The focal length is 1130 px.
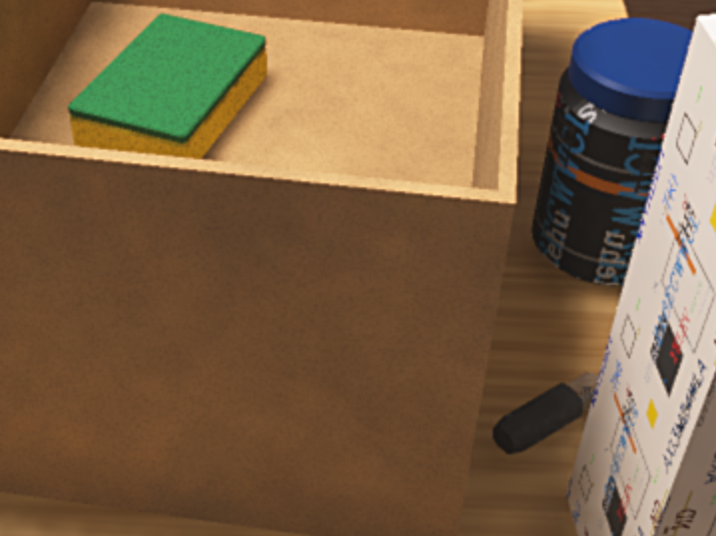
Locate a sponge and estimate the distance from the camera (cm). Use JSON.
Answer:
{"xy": [170, 88], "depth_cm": 59.8}

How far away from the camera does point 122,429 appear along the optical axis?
0.400 m

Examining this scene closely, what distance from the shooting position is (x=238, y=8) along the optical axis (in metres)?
0.708

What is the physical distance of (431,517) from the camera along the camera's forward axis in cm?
41.1

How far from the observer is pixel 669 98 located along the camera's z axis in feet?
1.531

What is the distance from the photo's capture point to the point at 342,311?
1.138ft

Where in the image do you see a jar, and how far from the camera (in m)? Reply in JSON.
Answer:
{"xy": [607, 144], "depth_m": 0.484}
